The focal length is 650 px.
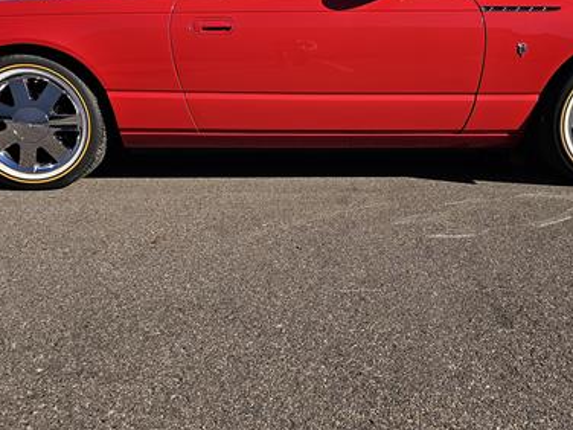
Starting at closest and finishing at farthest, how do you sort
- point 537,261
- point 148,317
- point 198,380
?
point 198,380, point 148,317, point 537,261

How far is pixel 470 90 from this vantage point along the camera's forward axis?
11.2ft

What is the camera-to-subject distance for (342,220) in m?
3.12

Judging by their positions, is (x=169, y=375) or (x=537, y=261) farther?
(x=537, y=261)

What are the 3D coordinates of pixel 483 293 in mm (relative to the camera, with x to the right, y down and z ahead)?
(708, 279, 2355)

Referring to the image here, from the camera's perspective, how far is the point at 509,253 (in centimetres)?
271

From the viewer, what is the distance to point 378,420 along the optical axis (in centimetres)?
168

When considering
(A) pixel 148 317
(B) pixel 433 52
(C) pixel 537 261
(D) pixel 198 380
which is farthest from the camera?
(B) pixel 433 52

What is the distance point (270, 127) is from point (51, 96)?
121 centimetres

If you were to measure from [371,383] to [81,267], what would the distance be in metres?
1.34

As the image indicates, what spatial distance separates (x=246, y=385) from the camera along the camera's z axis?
1826mm

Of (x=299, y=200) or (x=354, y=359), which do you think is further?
(x=299, y=200)

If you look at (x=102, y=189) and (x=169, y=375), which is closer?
(x=169, y=375)

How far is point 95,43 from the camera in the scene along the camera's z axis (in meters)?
3.38

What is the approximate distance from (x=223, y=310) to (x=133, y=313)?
0.30 metres

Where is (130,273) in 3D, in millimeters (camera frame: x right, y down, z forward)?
(-605, 225, 2553)

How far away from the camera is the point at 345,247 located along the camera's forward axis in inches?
110

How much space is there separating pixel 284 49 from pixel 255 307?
5.22ft

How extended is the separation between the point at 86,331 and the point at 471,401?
1.19 meters

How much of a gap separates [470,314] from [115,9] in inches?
94.3

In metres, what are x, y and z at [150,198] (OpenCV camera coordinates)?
(-0.73, -0.09, 3.47)

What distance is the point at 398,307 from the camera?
7.40ft

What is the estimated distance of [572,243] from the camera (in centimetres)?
283
